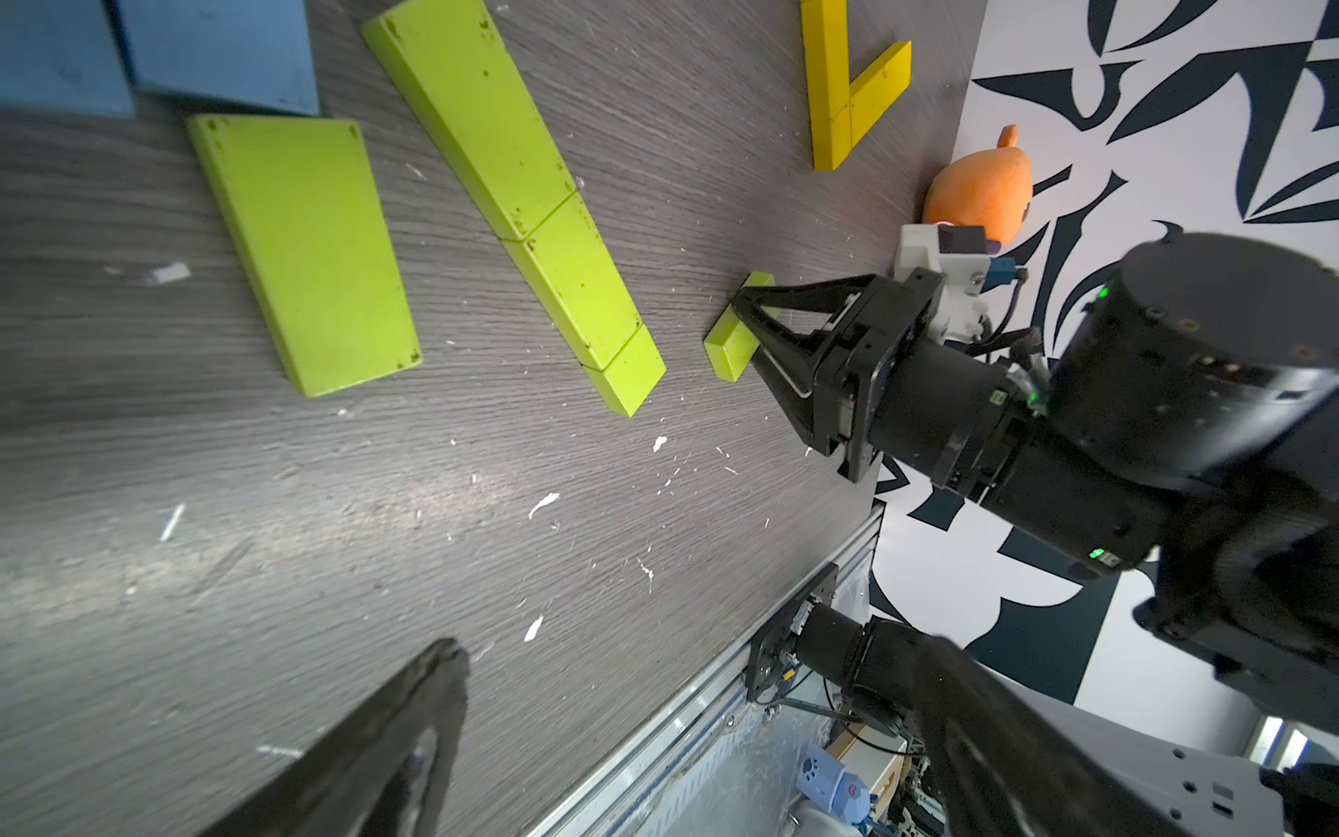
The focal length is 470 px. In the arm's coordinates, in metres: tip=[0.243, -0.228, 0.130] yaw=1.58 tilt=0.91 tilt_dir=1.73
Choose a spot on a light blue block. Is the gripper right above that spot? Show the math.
Light blue block: pixel (216, 50)
Where the gripper would land: (420, 486)
Gap right in the image ≈ -0.026 m
Gap up in the image ≈ 0.111 m
Image right, in the arm's axes = (cos(yaw), sin(yaw)) = (cos(1.58), sin(1.58)) = (-0.009, 1.000)
Image up, in the arm's axes = (-sin(yaw), cos(yaw)) = (-1.000, -0.009)
Move = gap right × image right + gap up × image up = -0.026 × (-0.009, 1.000) + 0.111 × (-1.000, -0.009) = (-0.111, -0.027) m
Target = tip + move = (0.243, -0.228) + (-0.111, -0.027) = (0.132, -0.255) m
Length of the move = √((-0.111)² + (-0.027)²) = 0.114 m
Lined up (within 0.02 m)? 0.114 ≥ 0.02, so no
